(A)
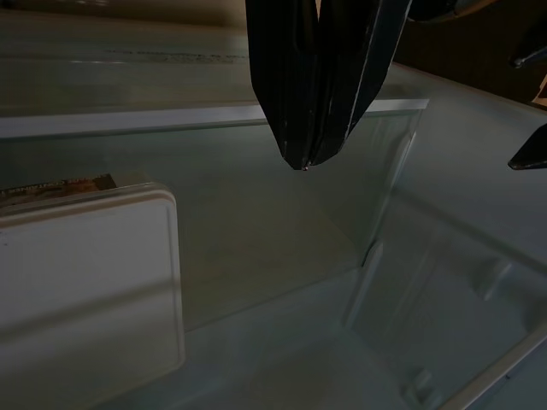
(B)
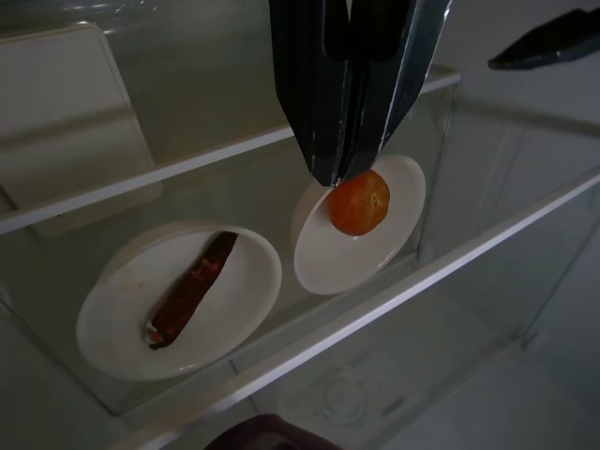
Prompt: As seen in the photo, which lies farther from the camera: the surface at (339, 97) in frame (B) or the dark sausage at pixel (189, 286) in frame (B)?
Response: The dark sausage at pixel (189, 286) in frame (B) is the more distant one.

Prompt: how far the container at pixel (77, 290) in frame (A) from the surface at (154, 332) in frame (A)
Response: Estimated: 3.4 in.

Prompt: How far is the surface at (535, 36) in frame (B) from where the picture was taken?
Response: Roughly 7.9 in from the viewpoint.

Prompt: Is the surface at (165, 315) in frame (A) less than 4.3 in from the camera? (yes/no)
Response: No

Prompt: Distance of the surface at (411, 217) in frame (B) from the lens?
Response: 14.4 in from the camera.

